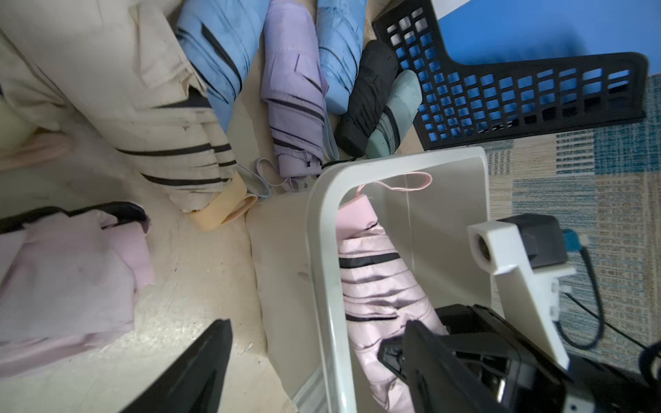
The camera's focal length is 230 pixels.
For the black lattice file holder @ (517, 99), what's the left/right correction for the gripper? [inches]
right: 11.7 inches
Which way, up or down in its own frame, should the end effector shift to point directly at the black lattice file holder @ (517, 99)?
up
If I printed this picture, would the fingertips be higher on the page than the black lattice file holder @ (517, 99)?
no
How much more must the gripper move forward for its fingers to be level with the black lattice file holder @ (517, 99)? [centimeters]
31.0 centimeters
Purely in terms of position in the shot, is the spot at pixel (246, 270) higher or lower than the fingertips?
higher
